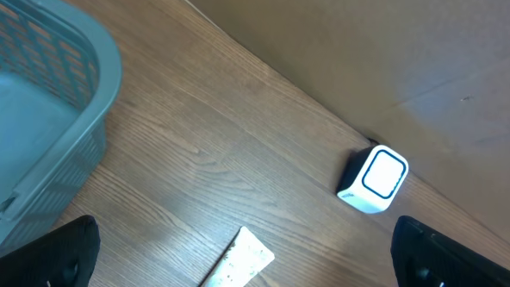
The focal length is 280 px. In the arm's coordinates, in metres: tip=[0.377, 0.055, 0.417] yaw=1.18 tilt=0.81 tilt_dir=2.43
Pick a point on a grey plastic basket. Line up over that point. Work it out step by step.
Grey plastic basket: at (34, 40)
Spot straight below the gripper: (161, 221)
Error right in the picture ≈ -0.168 m
Error up in the picture ≈ 0.193 m
Picture right, in the arm's axes = (cos(yaw), sin(yaw)) = (cos(1.18), sin(1.18)) = (0.381, 0.925)
Picture up, in the arm's axes = (-sin(yaw), cos(yaw)) = (-0.925, 0.381)
Move = error right × picture right + error up × picture up = -0.168 × (0.381, 0.925) + 0.193 × (-0.925, 0.381) = (-0.243, -0.082) m
Target = tip + move = (0.377, 0.055) + (-0.243, -0.082) = (0.134, -0.027) m
Distance to move = √((-0.243)² + (-0.082)²) = 0.256 m
Lined up to begin with (within 0.02 m)? 0.256 ≥ 0.02, so no
